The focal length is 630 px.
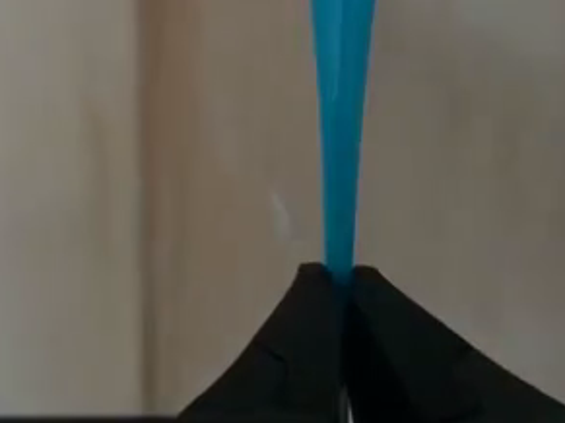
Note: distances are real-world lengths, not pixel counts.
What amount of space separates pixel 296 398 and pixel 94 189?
106mm

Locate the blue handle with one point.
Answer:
(342,253)

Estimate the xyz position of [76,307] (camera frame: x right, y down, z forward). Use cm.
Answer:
(-5.2, 2.4, 16.0)

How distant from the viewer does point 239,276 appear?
15.0 cm

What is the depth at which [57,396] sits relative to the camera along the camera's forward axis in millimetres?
165

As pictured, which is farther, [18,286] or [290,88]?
[18,286]

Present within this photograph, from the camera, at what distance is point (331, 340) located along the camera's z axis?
0.08 m

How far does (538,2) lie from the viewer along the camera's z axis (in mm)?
128

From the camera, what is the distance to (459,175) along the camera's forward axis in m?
0.14

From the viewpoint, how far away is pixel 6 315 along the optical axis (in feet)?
0.54

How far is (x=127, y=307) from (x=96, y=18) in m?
0.07

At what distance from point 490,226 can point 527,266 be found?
1.2cm

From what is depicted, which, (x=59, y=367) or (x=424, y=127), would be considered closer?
(x=424, y=127)

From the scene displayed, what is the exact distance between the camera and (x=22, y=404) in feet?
0.55

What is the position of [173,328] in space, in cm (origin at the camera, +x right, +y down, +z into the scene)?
(-2.7, 2.9, 15.6)

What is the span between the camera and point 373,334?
0.257ft

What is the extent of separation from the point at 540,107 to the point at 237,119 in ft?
0.22
